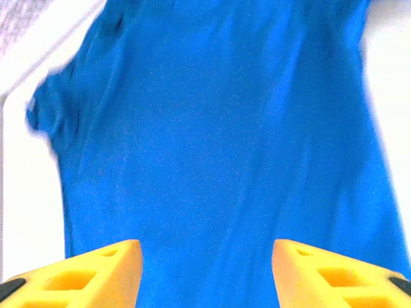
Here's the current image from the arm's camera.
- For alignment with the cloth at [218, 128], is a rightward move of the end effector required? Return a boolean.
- True
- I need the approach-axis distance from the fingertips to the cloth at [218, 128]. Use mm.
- 177 mm
